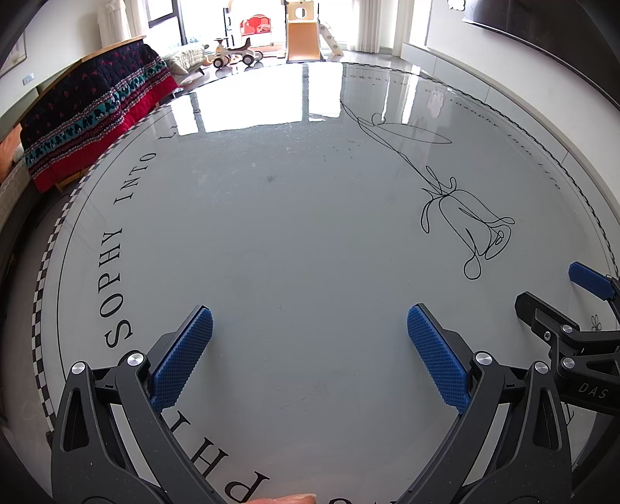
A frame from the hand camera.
**At what distance from the camera does the surface at (197, 235) appear? In millimetres, please. A rough figure will do.**
Around 143 millimeters

**How far is the surface at (197, 235) away from the surface at (120, 137)? In millimetres, please. A rough figure will do.**
Around 293 millimeters

**how far the surface at (453, 82) from the surface at (231, 126)
In millimetres, please. A rough figure will do.**
Around 1834 millimeters

**Depth estimate for the surface at (335, 285), please. In millimetres, please. A rough figure will do.**
Around 125 millimeters

**what's the real distance the surface at (149, 111) to the surface at (335, 285)
In millimetres, please. A rough figure will do.**
Around 1752 millimeters

